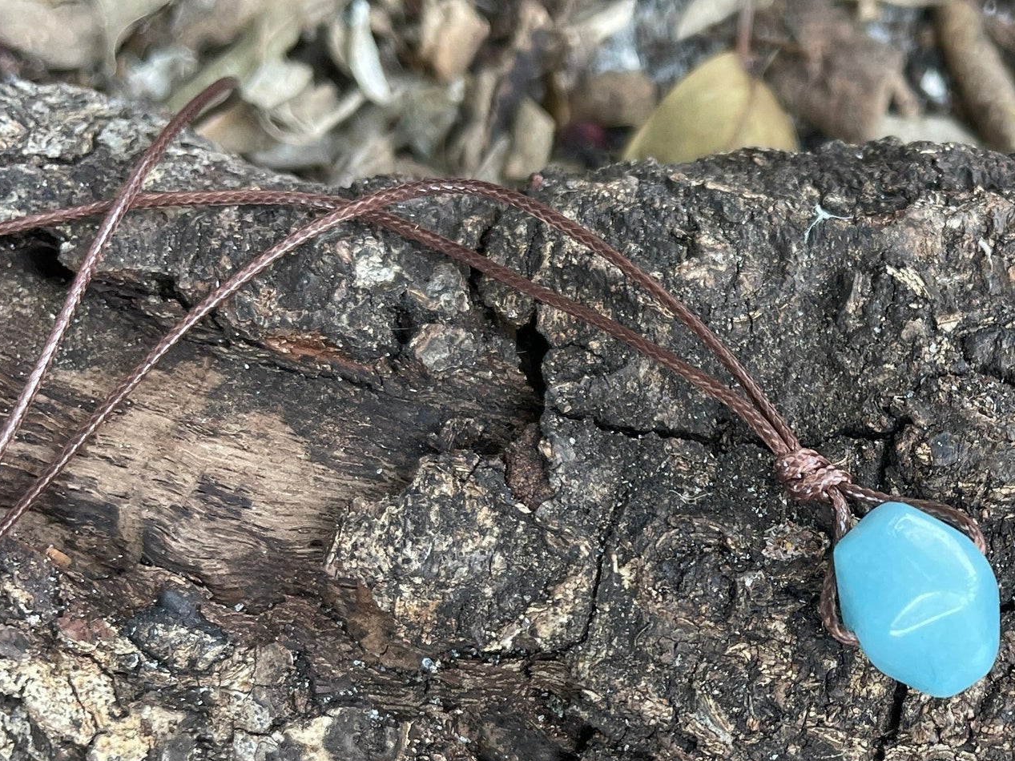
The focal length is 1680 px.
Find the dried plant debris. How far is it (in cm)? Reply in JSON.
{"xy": [714, 117], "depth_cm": 23.4}
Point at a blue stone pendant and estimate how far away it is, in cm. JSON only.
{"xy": [918, 600], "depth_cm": 16.1}
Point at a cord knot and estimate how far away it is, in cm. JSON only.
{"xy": [810, 475], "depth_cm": 16.3}
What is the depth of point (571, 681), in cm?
16.8
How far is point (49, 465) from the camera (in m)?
0.17
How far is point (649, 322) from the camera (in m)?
0.17
